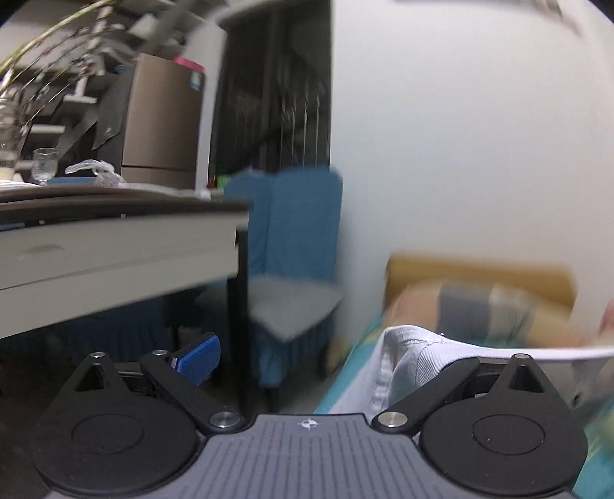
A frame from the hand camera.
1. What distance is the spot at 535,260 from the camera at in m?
0.957 m
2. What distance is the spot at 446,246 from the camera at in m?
1.147 m
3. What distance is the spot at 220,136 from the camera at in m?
1.784 m
